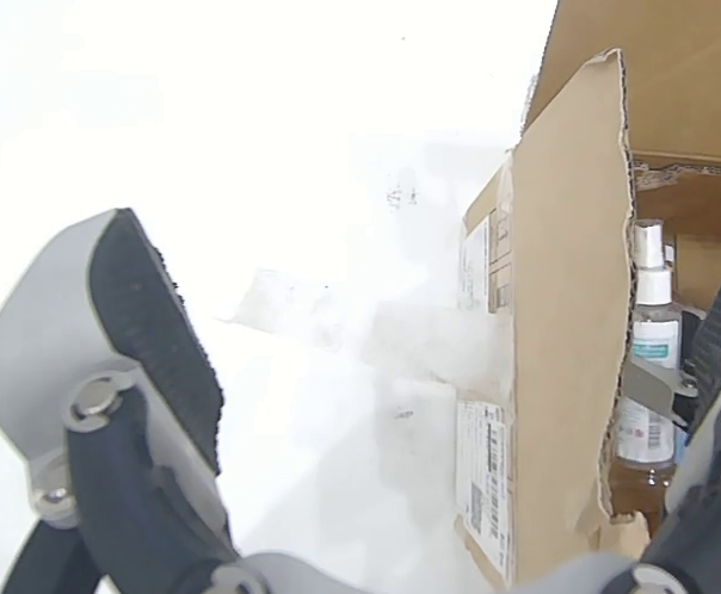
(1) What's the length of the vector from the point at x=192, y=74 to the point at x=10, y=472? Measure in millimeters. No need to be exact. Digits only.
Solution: 314
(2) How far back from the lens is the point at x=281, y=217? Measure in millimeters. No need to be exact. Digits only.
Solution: 446
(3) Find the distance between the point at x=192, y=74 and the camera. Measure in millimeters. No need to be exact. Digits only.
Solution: 454
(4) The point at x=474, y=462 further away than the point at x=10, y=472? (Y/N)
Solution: N
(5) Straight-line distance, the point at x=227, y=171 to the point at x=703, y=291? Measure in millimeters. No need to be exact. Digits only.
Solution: 402
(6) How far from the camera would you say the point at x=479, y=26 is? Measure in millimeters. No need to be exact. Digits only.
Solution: 464
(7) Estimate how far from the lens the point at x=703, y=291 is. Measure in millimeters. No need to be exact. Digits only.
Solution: 447
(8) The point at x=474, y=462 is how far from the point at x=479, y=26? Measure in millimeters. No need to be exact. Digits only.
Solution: 353
